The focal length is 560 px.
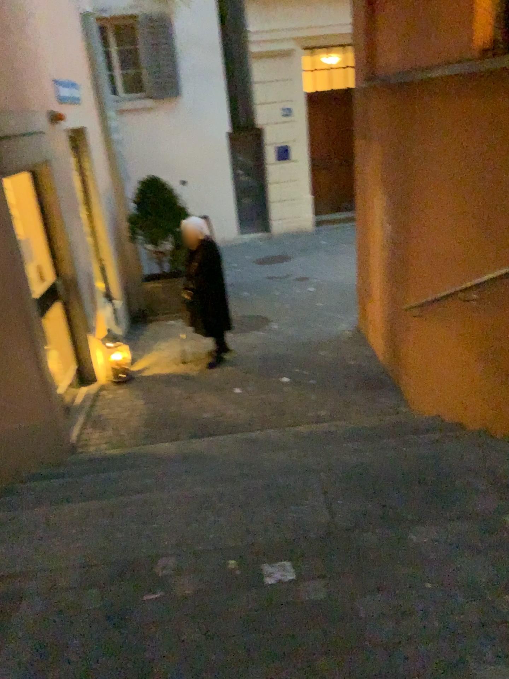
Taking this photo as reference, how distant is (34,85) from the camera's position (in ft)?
14.9

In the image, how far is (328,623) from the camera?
165 centimetres

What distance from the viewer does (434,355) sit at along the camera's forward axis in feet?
12.3

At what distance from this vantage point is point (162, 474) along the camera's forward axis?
273 cm

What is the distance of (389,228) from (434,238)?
3.38ft

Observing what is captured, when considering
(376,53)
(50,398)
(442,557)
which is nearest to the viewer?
(442,557)

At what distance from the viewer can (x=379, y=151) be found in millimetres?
4664

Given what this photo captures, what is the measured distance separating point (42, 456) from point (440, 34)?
3.69 meters

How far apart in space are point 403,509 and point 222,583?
2.40 feet

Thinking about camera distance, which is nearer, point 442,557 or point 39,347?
point 442,557

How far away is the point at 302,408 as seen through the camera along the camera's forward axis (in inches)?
185

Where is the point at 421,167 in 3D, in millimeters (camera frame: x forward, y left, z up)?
(3656, -1096, 1074)

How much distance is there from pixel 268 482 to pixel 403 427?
1.49m

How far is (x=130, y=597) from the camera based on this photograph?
182cm

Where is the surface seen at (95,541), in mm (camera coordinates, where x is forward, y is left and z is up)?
(2100, 591, -782)

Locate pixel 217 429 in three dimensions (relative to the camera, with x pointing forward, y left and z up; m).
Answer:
(4.34, 0.28, -0.75)

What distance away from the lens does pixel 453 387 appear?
11.4ft

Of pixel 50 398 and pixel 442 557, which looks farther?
pixel 50 398

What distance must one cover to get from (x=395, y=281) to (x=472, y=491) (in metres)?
2.55

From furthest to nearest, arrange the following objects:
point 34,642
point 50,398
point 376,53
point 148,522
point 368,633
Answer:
point 376,53
point 50,398
point 148,522
point 34,642
point 368,633

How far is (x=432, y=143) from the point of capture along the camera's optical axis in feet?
11.3

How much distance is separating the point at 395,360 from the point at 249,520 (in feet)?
9.54

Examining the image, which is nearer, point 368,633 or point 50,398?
point 368,633
